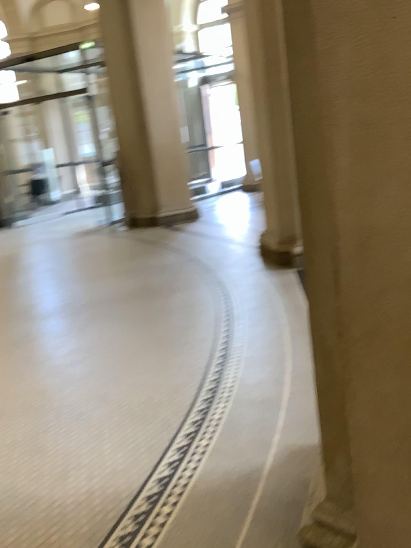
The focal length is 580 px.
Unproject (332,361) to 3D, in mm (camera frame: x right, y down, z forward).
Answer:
(338, 234, 1550)

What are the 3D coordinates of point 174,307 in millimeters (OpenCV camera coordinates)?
(-260, 287, 4997)

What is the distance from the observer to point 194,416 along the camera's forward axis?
3.11 metres

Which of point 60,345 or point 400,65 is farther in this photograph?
point 60,345

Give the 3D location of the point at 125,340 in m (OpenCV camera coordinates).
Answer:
(-0.60, 0.50, 4.41)

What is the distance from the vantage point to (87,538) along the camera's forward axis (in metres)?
2.25

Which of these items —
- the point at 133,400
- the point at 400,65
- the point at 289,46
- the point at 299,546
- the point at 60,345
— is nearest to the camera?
the point at 400,65

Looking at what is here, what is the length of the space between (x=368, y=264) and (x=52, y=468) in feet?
6.63

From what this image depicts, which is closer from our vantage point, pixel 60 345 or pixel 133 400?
pixel 133 400

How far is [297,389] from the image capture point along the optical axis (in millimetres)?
3216

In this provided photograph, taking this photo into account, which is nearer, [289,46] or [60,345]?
[289,46]

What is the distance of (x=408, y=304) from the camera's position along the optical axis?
51.3 inches

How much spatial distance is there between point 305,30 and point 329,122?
0.89 ft

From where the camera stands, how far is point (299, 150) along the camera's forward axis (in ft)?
5.22

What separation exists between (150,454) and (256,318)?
6.20ft

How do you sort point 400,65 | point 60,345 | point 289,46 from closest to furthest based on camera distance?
1. point 400,65
2. point 289,46
3. point 60,345

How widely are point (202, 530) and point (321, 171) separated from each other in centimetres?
149

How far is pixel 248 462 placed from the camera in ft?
8.52

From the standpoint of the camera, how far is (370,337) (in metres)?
1.38

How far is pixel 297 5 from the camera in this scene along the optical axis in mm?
1429

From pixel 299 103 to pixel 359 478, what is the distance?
98 cm

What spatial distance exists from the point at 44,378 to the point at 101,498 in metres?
1.55

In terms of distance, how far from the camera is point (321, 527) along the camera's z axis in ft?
5.95
